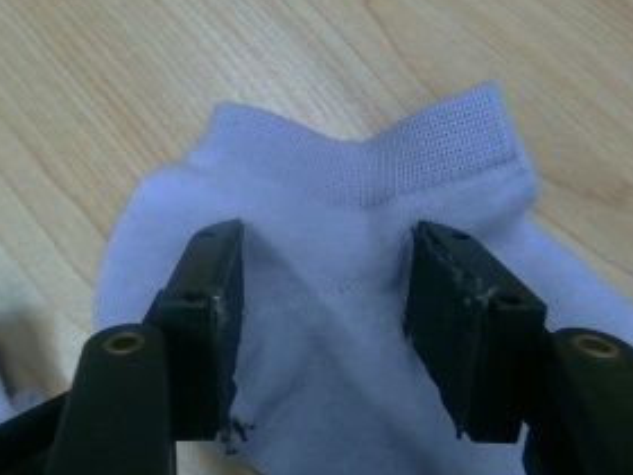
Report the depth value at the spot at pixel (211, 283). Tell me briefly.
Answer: The camera is separated from the spot at pixel (211, 283) by 7.3 centimetres.
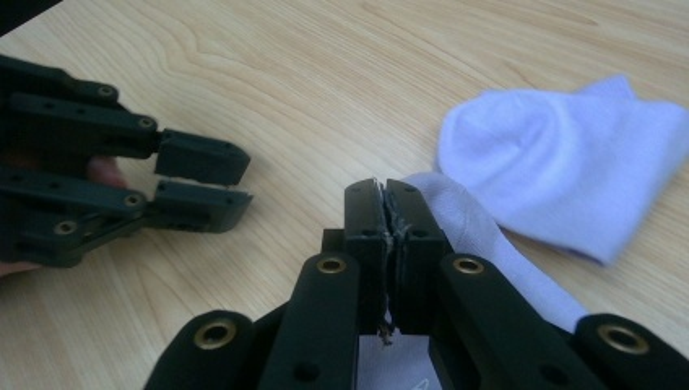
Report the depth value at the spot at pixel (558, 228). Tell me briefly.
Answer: The camera is separated from the spot at pixel (558, 228) by 13.3 centimetres.
